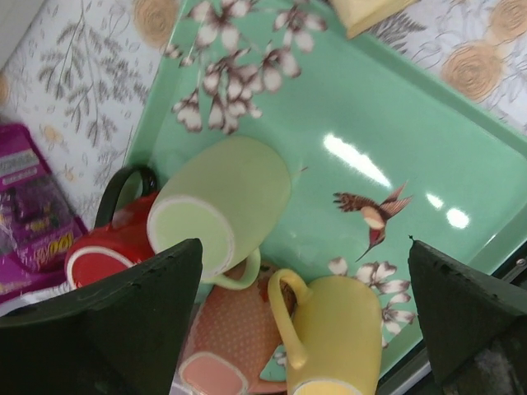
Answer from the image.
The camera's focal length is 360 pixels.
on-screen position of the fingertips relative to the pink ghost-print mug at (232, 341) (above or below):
above
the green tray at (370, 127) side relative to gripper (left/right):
right
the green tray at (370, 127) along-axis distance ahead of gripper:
14 centimetres
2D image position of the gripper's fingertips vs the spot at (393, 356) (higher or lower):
higher
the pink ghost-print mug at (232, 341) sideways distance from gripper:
5 centimetres left
